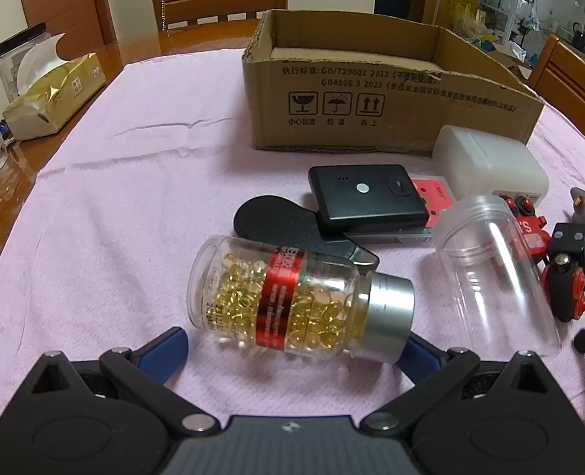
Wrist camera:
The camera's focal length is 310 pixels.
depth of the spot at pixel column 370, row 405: 0.126 m.
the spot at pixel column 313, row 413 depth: 0.125 m.
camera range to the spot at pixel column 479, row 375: 0.078 m.
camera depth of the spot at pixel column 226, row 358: 0.140 m.
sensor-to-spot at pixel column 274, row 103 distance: 0.204 m.
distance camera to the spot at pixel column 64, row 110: 0.286 m.
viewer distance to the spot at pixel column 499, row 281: 0.129 m.
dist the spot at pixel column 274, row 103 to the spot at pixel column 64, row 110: 0.288 m.
